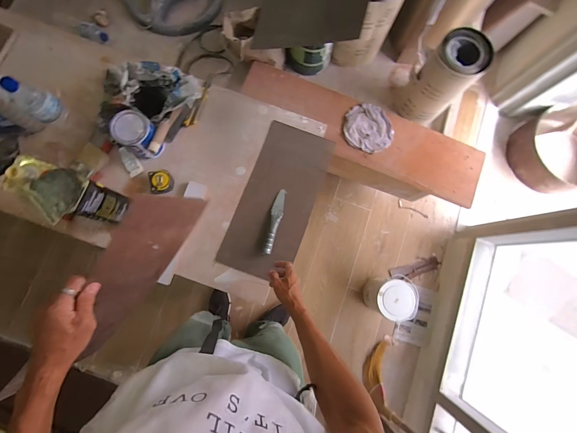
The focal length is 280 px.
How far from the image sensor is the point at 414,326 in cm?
136.8

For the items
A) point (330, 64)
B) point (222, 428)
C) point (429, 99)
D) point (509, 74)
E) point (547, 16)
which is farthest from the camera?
point (509, 74)

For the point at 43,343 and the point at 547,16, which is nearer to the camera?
the point at 43,343

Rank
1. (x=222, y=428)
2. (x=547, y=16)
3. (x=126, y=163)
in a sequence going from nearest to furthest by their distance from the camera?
(x=222, y=428) → (x=126, y=163) → (x=547, y=16)

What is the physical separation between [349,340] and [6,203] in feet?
4.638

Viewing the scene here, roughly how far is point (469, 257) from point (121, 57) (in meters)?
1.668

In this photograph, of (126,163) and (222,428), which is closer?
(222,428)

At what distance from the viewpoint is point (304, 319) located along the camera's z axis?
0.558 metres

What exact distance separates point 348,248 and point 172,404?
119.4cm

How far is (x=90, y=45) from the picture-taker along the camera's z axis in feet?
3.217

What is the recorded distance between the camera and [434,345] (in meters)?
1.301

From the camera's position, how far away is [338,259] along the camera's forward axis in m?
1.404

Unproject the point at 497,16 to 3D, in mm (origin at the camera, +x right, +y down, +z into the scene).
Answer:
(1011, -965, 1346)

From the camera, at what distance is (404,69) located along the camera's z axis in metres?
1.156

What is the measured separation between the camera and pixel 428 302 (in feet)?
4.578

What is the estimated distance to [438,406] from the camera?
3.923 ft

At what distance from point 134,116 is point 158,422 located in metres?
0.759

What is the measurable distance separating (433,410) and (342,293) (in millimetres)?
605

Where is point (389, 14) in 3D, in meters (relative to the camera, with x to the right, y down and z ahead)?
(0.350, -0.698, 0.964)

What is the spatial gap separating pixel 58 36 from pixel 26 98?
0.460 meters

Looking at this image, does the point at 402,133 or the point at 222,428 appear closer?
the point at 222,428

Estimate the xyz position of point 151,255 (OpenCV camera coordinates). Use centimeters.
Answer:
(-24.8, 7.1, 50.3)

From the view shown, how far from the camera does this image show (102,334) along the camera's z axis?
59.4cm
